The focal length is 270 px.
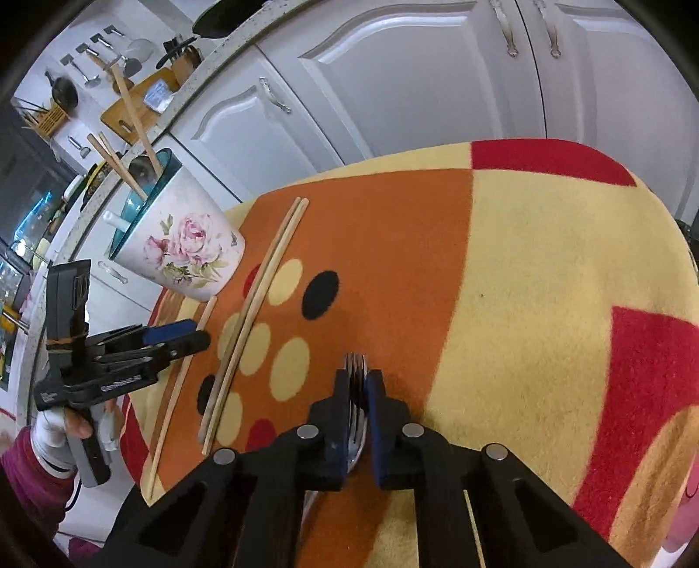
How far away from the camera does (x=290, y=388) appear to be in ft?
0.51

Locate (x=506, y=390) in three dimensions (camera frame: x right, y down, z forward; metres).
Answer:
(0.067, 0.035, 0.099)

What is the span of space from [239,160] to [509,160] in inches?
28.56

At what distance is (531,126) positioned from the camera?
1.010 feet

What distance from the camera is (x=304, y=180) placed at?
276 millimetres

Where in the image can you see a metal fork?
(356, 419)

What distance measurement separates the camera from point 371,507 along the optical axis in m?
0.10

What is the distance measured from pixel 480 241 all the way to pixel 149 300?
2.653ft

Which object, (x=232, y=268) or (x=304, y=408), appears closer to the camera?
(x=304, y=408)

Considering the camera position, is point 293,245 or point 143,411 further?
point 143,411

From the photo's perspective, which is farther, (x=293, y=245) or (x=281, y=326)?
(x=293, y=245)

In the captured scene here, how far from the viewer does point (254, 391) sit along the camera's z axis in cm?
16.8

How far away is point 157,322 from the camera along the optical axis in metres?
0.33

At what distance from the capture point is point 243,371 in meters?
0.18

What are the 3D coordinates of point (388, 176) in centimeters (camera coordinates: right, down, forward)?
(3.0, -11.1, 20.3)

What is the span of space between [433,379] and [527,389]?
44mm

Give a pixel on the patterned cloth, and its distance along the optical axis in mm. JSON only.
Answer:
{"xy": [546, 271], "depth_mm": 110}

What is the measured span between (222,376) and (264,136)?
0.60 meters

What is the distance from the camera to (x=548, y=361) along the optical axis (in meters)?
0.09
